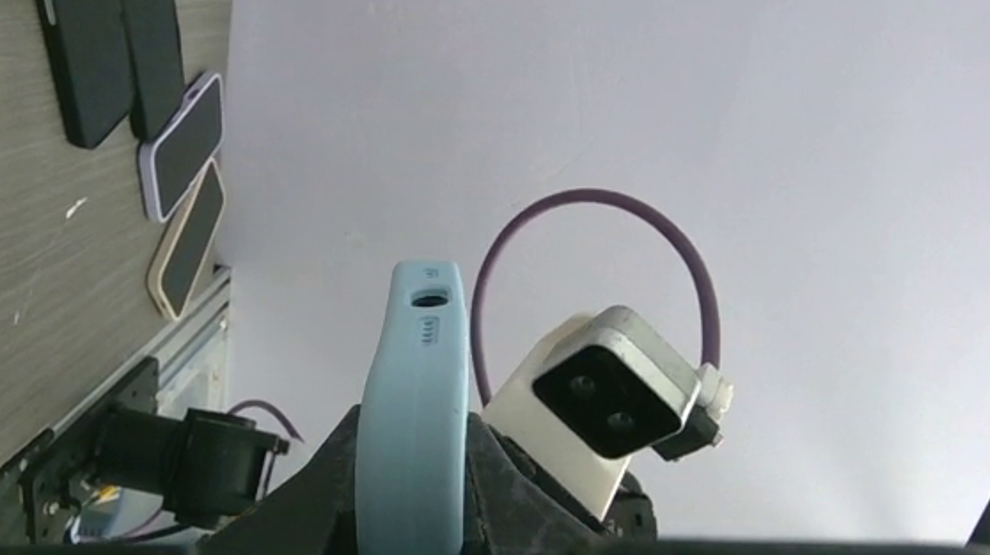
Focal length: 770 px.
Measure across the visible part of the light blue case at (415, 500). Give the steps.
Physical size ≈ 1.2 cm
Edge pixels: (356, 499), (462, 502)
Apparent size = √((462 − 356)² + (502 − 499)²) = 106 px
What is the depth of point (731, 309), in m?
0.838
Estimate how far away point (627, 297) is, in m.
0.840
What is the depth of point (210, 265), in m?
0.820
